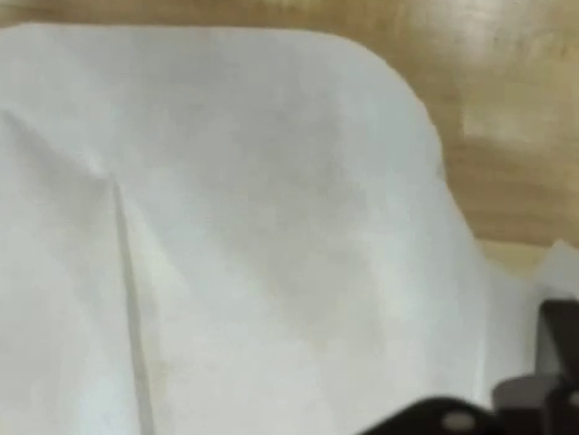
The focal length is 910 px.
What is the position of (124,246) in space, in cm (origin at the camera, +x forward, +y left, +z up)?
(24.6, 4.2, -0.8)

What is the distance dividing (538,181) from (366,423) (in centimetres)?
8.7

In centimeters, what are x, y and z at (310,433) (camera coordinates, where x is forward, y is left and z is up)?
(26.6, -0.6, -6.4)

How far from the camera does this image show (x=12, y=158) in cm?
23.8

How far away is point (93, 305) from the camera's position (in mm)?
248

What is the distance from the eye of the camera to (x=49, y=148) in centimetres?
23.9

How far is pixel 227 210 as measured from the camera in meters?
0.24

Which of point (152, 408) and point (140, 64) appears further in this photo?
point (152, 408)

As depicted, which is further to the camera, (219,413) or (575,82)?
(219,413)

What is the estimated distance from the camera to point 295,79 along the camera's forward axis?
0.765 feet

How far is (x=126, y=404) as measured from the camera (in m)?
0.26

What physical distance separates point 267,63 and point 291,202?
0.119 ft

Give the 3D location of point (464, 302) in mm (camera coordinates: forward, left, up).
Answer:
(249, -49, -24)

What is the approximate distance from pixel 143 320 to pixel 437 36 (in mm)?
109

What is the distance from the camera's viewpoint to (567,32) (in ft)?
0.75

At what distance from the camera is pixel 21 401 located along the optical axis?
0.856 ft

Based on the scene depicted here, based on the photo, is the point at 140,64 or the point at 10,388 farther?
the point at 10,388

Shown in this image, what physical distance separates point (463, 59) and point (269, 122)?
52mm

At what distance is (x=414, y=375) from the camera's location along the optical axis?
25.7 centimetres

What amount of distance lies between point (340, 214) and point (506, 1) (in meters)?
0.07

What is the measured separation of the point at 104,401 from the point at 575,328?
15.0cm
